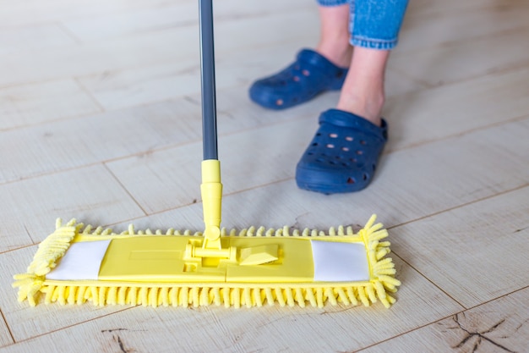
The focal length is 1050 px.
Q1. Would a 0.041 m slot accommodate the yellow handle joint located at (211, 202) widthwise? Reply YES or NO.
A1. YES

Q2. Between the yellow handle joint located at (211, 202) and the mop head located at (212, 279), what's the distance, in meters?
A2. 0.10 m

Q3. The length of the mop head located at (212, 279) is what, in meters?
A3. Around 0.47 m, longest side.

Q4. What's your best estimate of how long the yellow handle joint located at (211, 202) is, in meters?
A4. Maybe 0.11 m.

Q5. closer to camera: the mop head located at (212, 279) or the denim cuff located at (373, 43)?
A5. The closer one is the mop head.

